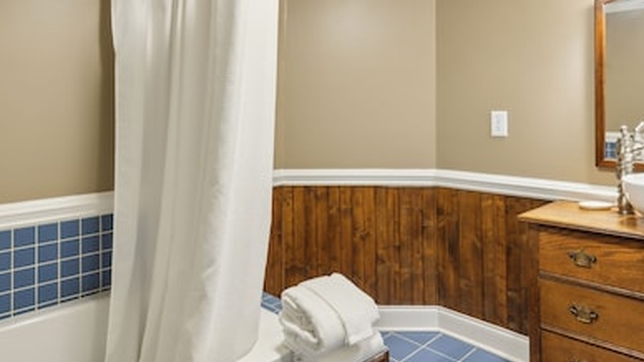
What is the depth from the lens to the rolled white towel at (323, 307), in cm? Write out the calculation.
Opposite edges: (280, 313), (378, 313)
Physical span across the view ≈ 29.6 cm
Span in pixels = 378 - 280 = 98 px
Focal length ≈ 490 px
Distance = focal length · physical span / span in pixels = 490 · 29.6 / 98 = 148.0 cm
